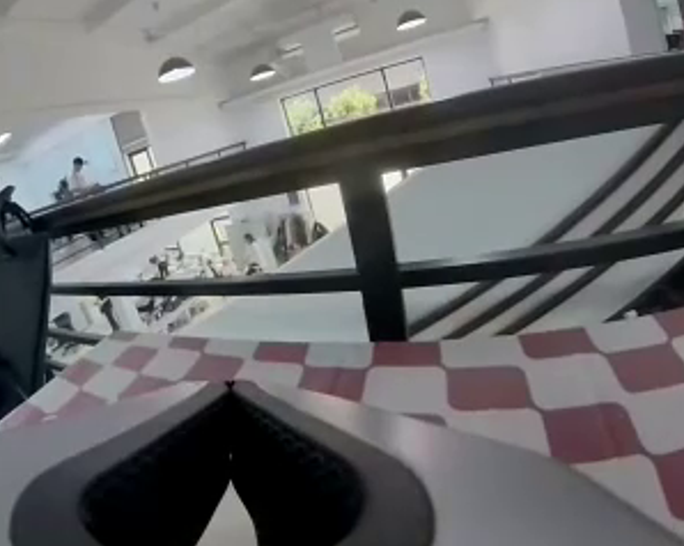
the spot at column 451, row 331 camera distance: 206.0 cm.
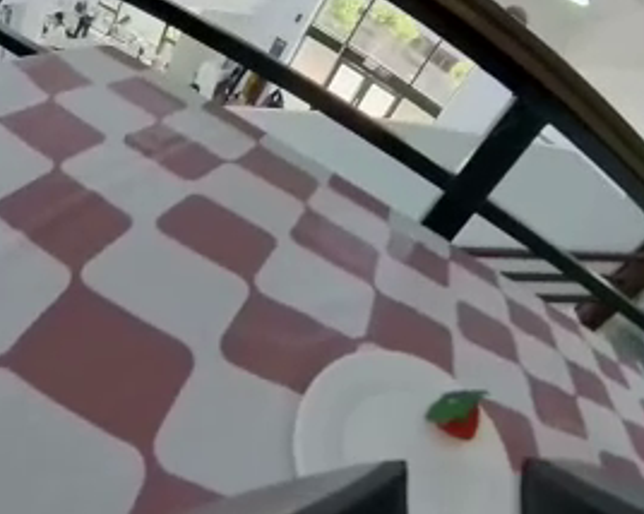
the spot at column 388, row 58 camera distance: 497.4 cm.
